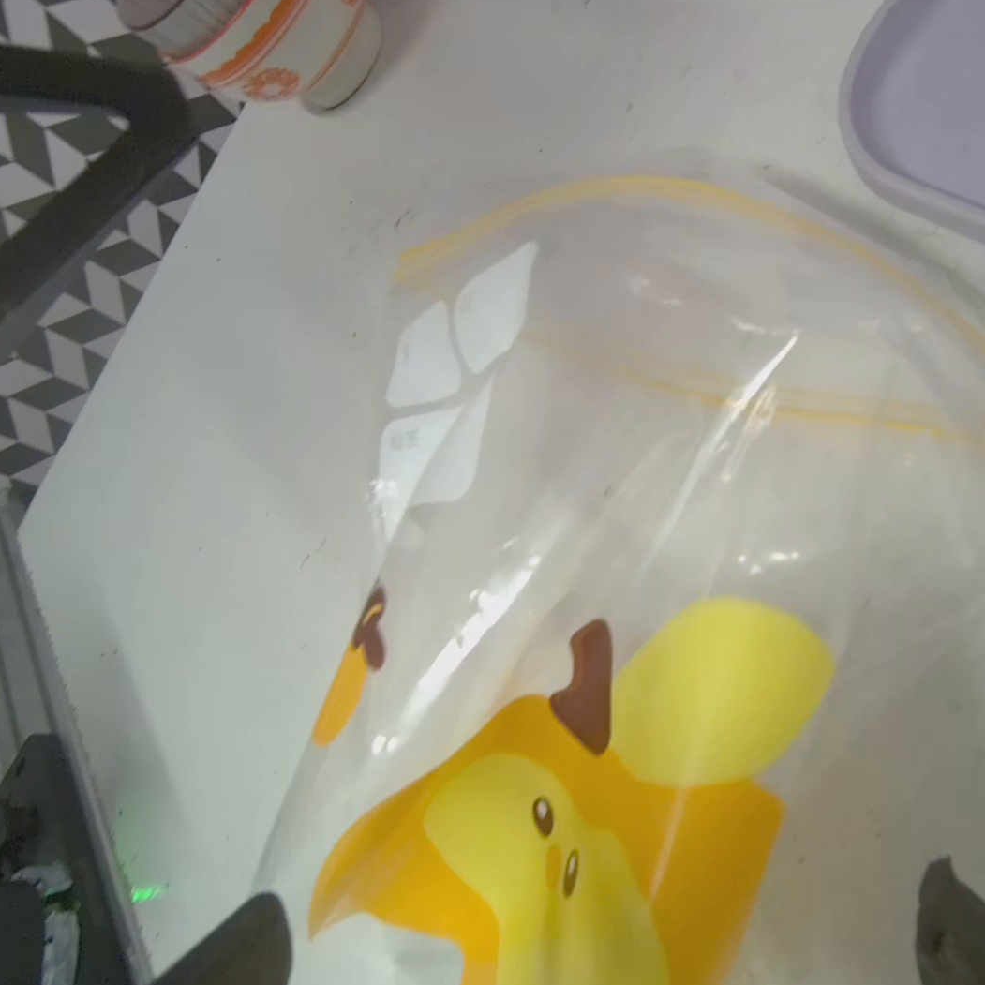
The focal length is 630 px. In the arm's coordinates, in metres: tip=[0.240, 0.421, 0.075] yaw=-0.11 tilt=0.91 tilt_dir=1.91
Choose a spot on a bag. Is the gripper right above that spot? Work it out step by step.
Bag: pixel (645, 469)
Spot straight below the gripper: (590, 904)
Offset right in the picture ≈ -0.001 m
Offset up in the picture ≈ 0.094 m
Picture right, in the arm's axes = (cos(yaw), sin(yaw)) = (cos(-0.11), sin(-0.11)) = (0.994, -0.110)
Picture up, in the arm's axes = (-sin(yaw), cos(yaw)) = (0.110, 0.994)
Move = offset right × picture right + offset up × picture up = -0.001 × (0.994, -0.110) + 0.094 × (0.110, 0.994) = (0.009, 0.094) m
New position = tip + move = (0.240, 0.421) + (0.009, 0.094) = (0.249, 0.515) m
Length of the move = √(0.009² + 0.094²) = 0.094 m
Lined up (within 0.02 m)? 0.094 ≥ 0.02, so no
